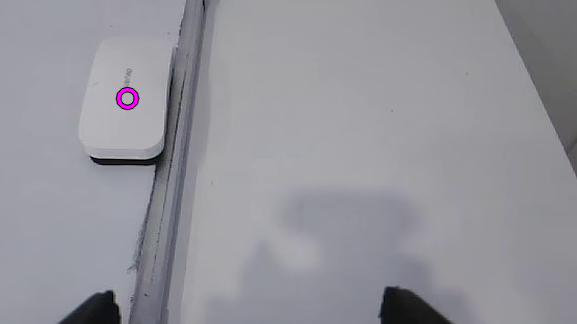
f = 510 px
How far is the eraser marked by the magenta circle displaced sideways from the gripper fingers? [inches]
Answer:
3.4 inches left
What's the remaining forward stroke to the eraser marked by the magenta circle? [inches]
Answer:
11.6 inches
